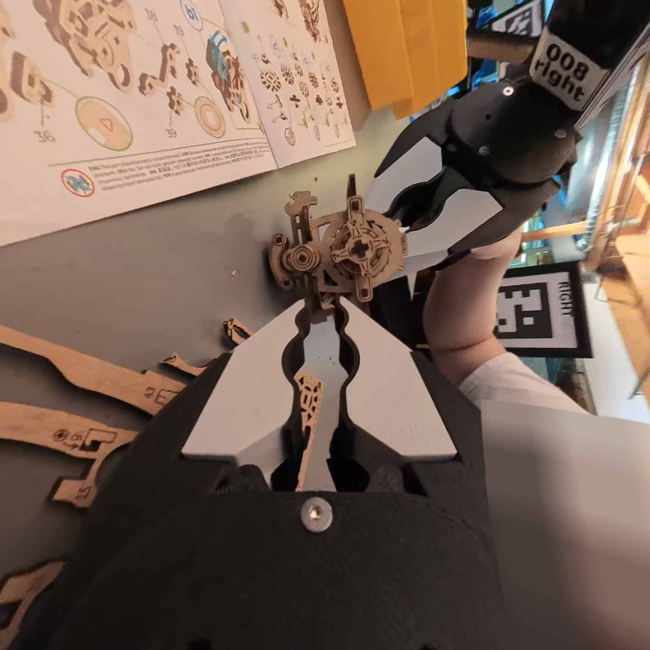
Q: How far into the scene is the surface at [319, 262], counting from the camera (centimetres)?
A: 14.2 cm from the camera.
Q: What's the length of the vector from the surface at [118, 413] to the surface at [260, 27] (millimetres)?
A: That's roughly 211 mm.
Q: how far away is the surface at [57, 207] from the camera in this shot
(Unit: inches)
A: 3.1 in.
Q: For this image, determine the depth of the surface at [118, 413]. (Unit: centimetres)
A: Around 9.1 cm.
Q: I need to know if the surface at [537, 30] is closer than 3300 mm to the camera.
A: yes
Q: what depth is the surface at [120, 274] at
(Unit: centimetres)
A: Somewhere near 9.3 cm.
